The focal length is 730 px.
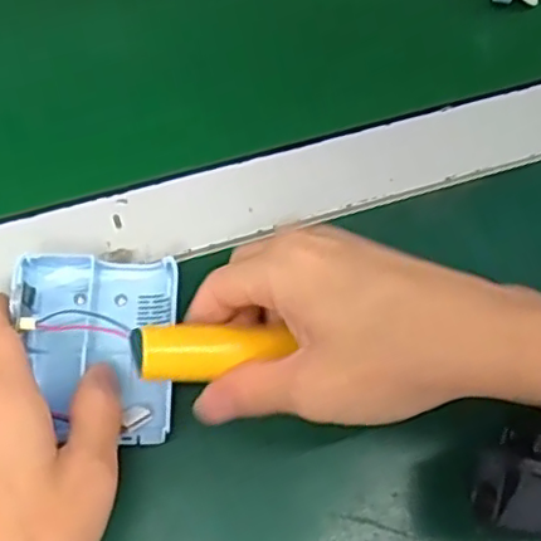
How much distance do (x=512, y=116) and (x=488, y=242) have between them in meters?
0.073

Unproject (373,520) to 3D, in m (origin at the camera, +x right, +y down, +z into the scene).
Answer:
(0.044, 0.106, 0.315)

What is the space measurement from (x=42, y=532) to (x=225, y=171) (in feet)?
0.613

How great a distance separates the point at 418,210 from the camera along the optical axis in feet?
1.209

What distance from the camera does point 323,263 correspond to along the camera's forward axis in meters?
0.256

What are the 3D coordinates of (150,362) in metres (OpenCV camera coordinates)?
(-0.046, 0.035, 0.281)

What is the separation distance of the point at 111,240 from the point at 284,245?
0.118 m

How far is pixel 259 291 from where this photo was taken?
268 millimetres

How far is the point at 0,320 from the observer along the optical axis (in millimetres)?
294

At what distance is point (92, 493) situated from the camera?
0.257m

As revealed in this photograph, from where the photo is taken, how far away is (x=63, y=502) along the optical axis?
0.814 feet

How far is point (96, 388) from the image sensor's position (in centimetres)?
28.8

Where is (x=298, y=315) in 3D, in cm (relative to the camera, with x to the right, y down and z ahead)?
(1.0, 1.5, 25.5)

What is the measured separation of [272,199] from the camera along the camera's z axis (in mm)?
359

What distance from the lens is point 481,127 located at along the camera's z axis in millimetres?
381
